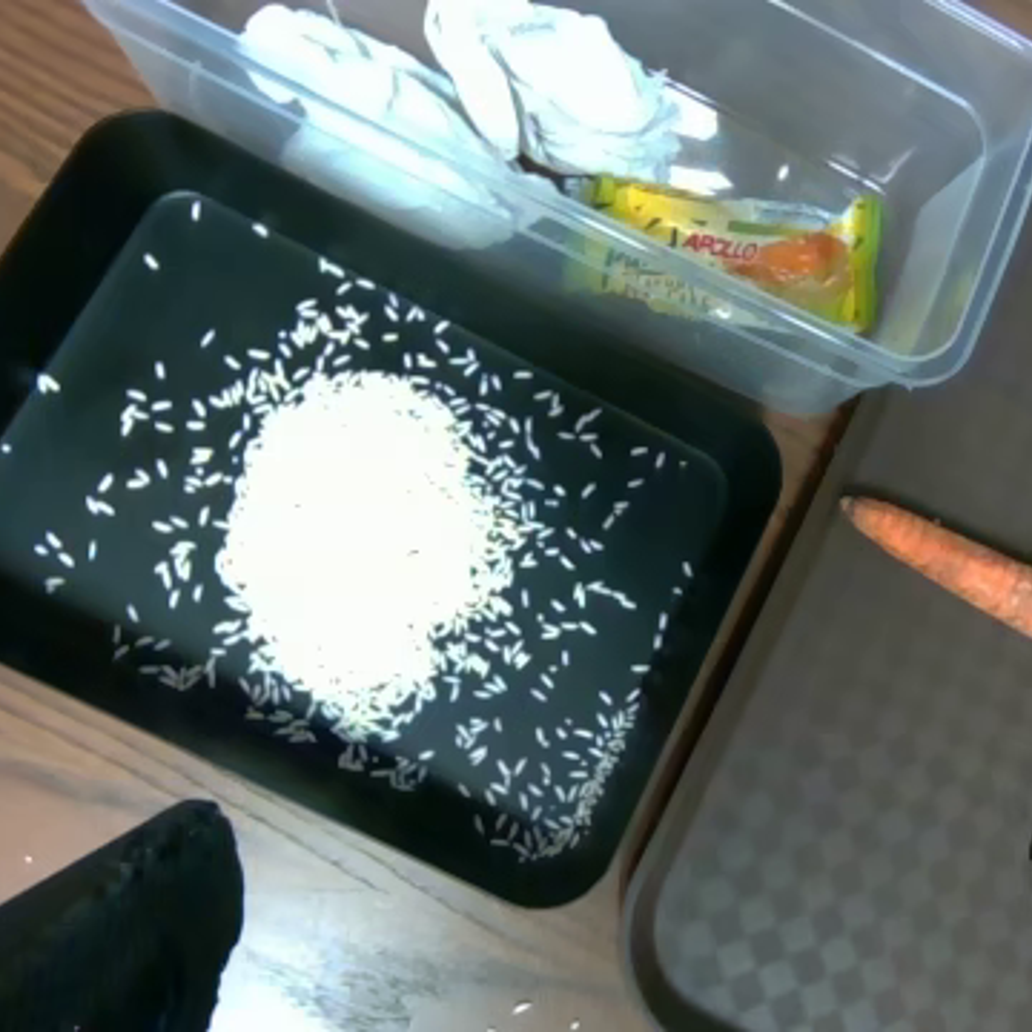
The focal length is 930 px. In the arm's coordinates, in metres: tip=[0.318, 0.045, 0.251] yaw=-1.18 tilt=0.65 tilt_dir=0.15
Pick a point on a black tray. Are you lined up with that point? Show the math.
Black tray: at (176, 245)
Going straight down, the gripper lands at: (504, 722)
Offset right in the picture ≈ -0.129 m
Offset up in the picture ≈ 0.177 m
Picture right, in the arm's axes = (cos(yaw), sin(yaw)) = (cos(-1.18), sin(-1.18)) = (0.381, -0.925)
Picture up, in the arm's axes = (-sin(yaw), cos(yaw)) = (0.925, 0.381)
Move = offset right · picture right + offset up · picture up = -0.129 · (0.381, -0.925) + 0.177 · (0.925, 0.381) = (0.115, 0.187) m
Goal = tip + move = (0.318, 0.045) + (0.115, 0.187) = (0.433, 0.232) m
Length of the move = √(0.115² + 0.187²) = 0.220 m
Lined up (within 0.02 m)? 0.220 ≥ 0.02, so no
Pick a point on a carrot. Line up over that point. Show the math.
Carrot: at (1016, 591)
Going straight down, the gripper lands at: (504, 722)
Offset right in the picture ≈ 0.204 m
Offset up in the picture ≈ 0.052 m
Picture right, in the arm's axes = (cos(yaw), sin(yaw)) = (cos(-1.18), sin(-1.18)) = (0.381, -0.925)
Picture up, in the arm's axes = (-sin(yaw), cos(yaw)) = (0.925, 0.381)
Move = offset right · picture right + offset up · picture up = 0.204 · (0.381, -0.925) + 0.052 · (0.925, 0.381) = (0.126, -0.169) m
Goal = tip + move = (0.318, 0.045) + (0.126, -0.169) = (0.444, -0.124) m
Length of the move = √(0.126² + (-0.169)²) = 0.211 m
Lined up before the move (within 0.02 m)? 0.211 ≥ 0.02, so no
